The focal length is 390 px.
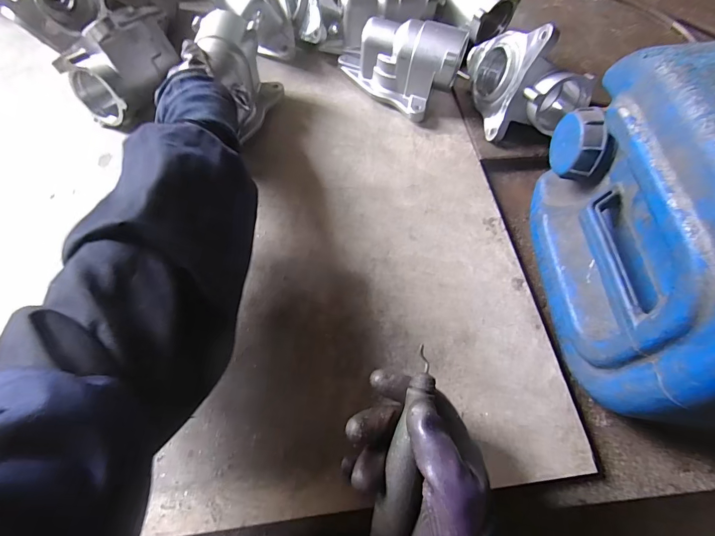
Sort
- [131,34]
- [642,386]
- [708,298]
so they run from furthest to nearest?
[131,34]
[642,386]
[708,298]

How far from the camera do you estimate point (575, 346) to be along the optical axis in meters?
0.360

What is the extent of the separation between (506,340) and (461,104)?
0.357 metres

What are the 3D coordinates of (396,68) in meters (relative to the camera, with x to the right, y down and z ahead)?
(0.053, -0.272, 0.525)

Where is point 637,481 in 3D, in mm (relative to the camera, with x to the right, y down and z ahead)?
(255, 195, 351)

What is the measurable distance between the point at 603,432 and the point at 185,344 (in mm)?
380

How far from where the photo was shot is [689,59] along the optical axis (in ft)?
0.885

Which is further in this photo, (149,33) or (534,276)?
(149,33)

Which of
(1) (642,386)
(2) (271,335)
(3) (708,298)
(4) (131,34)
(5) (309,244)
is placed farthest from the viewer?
(4) (131,34)

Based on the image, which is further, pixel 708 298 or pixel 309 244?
pixel 309 244

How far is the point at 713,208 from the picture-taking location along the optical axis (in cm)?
23.2

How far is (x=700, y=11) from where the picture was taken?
0.737 meters

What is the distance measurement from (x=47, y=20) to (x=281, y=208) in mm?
376

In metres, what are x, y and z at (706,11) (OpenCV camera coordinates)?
(0.671, -0.492, 0.739)

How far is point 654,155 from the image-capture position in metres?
0.276

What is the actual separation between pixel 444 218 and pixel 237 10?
16.29 inches

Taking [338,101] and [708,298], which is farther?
[338,101]

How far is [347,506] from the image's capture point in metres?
0.311

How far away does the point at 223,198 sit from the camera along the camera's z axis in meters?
0.303

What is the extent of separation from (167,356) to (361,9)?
1.781ft

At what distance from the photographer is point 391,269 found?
1.407ft

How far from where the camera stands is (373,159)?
512 mm

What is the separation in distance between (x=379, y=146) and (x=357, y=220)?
13.0 centimetres
